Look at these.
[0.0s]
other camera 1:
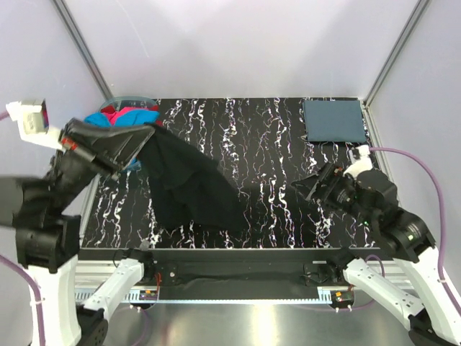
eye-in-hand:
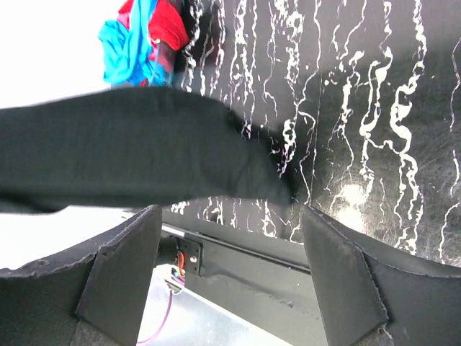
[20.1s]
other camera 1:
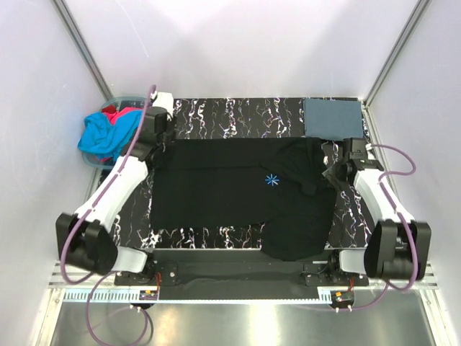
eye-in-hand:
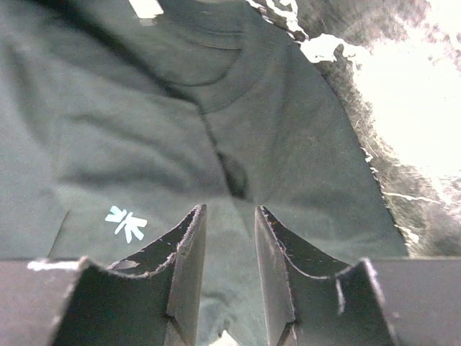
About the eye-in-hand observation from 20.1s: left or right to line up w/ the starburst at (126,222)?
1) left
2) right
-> 1) left
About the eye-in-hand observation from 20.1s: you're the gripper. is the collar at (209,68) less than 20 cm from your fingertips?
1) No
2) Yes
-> 2) Yes
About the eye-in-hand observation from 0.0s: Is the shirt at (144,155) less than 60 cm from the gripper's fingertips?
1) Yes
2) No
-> 1) Yes
